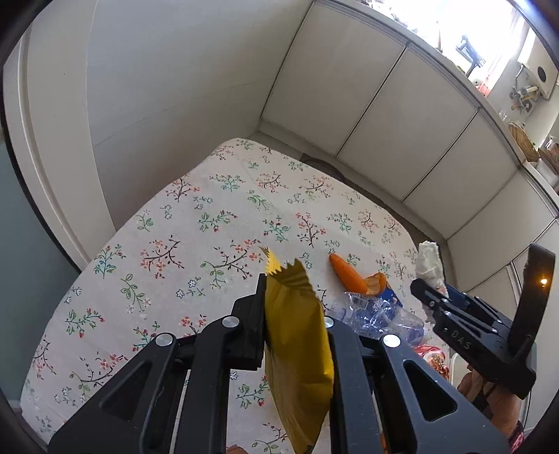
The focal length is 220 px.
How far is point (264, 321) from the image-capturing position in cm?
8.2

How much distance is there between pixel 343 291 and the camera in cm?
28.8

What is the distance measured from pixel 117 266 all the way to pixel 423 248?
1.084 ft

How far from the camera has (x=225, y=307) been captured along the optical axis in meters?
0.218

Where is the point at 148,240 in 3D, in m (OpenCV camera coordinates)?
(-0.157, 0.015, 0.225)

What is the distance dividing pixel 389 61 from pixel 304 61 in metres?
0.338

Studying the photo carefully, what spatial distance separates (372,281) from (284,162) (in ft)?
0.885

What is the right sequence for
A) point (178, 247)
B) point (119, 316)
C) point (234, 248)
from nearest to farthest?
point (119, 316) → point (178, 247) → point (234, 248)

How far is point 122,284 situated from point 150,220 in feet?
0.302

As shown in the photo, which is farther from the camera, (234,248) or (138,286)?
(234,248)

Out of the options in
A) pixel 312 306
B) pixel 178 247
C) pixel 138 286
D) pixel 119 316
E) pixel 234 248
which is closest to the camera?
pixel 312 306

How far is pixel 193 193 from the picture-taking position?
29.2 centimetres

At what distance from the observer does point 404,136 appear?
2.391 ft

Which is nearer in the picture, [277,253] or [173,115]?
[277,253]

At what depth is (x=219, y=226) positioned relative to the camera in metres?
0.275

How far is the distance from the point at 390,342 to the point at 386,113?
89.9 cm

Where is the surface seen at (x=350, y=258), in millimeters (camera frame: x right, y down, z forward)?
(111, 46, 320)

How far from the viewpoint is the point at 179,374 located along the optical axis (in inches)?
2.35

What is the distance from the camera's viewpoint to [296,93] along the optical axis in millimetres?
777

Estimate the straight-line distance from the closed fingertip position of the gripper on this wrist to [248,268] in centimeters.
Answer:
13.3

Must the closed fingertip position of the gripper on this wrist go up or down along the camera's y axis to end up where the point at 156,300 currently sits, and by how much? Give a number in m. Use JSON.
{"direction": "down", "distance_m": 0.041}

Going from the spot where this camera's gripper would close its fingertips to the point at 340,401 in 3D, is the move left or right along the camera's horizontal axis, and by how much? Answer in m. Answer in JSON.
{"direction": "right", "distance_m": 0.016}

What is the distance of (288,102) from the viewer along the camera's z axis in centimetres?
81.7

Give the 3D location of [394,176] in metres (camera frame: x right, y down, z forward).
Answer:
(0.531, -0.240, 0.869)

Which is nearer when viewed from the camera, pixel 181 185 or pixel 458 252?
pixel 181 185

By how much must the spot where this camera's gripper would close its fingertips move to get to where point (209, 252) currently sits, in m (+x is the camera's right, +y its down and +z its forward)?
(-0.084, -0.006, 0.119)

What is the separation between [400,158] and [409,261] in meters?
0.611
